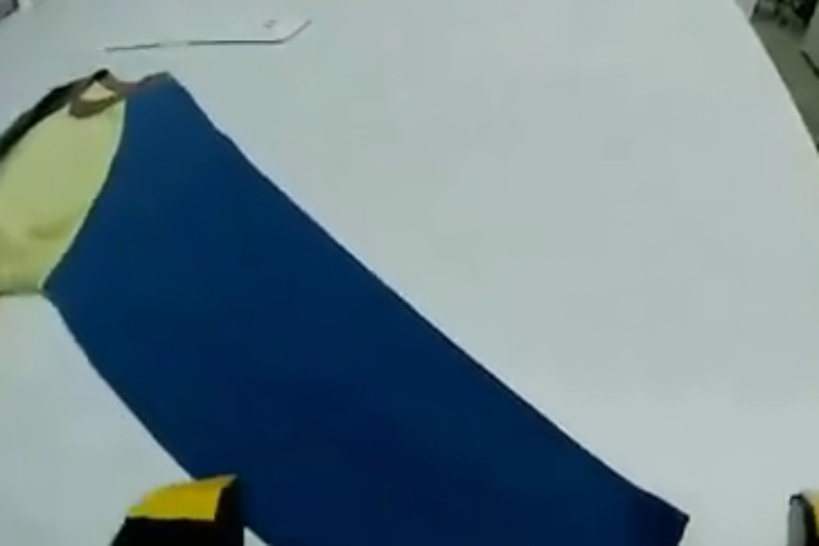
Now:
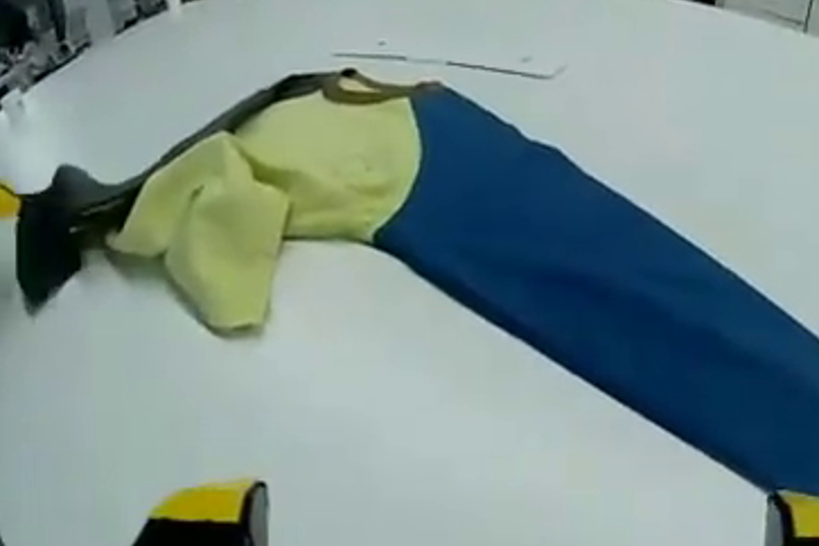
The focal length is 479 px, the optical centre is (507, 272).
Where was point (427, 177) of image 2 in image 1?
[103, 204]
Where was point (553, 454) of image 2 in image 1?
hidden
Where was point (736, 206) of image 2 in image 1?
[440, 184]
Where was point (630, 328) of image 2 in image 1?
[225, 391]
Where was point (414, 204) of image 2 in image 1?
[81, 242]
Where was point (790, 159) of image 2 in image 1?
[560, 102]
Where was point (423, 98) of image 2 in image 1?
[138, 97]
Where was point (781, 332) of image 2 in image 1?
[439, 384]
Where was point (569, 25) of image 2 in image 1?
out of view
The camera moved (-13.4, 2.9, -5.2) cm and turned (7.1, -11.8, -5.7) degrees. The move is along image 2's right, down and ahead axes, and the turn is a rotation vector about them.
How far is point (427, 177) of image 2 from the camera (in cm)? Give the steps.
Match in image 1: (103, 204)
Lens distortion: too large to triangulate
Depth by eye ≈ 30.1 cm
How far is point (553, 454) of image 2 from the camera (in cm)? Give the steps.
Match in image 1: hidden, so can't triangulate
Depth by eye ≈ 17.5 cm
